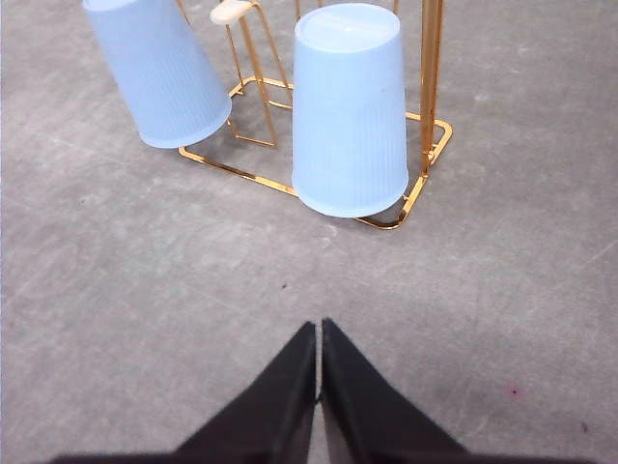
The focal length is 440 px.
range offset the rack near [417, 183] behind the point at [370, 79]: 5 inches
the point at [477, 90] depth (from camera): 16 inches
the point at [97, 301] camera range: 13 inches
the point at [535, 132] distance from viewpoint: 14 inches
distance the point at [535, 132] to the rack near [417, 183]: 4 inches
